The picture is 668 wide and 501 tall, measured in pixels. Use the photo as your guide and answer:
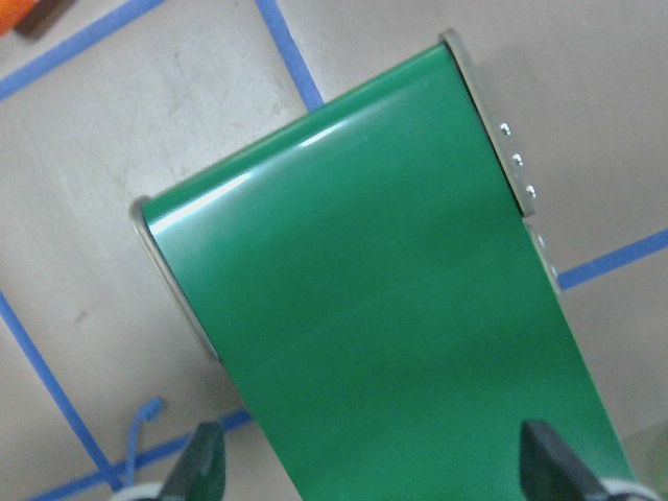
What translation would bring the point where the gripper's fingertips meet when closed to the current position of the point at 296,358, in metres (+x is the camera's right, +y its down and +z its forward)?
(-0.031, -0.009, 0.062)

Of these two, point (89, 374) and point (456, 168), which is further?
point (89, 374)

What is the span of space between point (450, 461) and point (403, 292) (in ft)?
0.279

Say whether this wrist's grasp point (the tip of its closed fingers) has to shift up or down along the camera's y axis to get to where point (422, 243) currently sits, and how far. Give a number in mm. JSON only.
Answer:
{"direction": "up", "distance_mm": 61}

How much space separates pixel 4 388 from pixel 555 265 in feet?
1.192

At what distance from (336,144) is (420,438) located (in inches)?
5.49

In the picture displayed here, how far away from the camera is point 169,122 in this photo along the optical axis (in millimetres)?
278

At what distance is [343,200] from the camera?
0.676 ft

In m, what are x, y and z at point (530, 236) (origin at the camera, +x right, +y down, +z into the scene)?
(0.080, -0.006, 0.202)

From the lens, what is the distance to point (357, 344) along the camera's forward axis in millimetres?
218

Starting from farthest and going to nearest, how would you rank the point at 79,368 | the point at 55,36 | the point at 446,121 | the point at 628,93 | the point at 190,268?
the point at 79,368 > the point at 55,36 > the point at 628,93 > the point at 190,268 > the point at 446,121

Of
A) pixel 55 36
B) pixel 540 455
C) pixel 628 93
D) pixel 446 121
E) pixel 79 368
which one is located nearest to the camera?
pixel 540 455

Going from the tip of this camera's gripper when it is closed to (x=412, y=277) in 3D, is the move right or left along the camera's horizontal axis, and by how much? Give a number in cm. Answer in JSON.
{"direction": "right", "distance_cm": 2.0}

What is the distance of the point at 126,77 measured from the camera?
0.275m

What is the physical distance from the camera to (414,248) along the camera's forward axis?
0.679 feet

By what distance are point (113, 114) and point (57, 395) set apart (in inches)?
7.47

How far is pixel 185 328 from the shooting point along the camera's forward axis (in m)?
0.304

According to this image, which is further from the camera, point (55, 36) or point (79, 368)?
point (79, 368)

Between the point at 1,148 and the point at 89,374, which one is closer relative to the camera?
the point at 1,148

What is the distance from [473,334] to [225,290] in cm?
11.2

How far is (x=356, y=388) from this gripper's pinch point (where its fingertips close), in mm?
62

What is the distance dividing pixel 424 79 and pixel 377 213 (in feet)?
0.187

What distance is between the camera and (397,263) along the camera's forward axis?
0.686ft

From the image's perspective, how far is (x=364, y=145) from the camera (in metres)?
0.201

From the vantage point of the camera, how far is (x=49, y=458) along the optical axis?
0.334m

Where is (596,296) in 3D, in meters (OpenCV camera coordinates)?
(0.147, 0.027, 0.275)

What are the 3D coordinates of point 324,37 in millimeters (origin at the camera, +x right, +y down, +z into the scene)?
(-8, -115, 260)
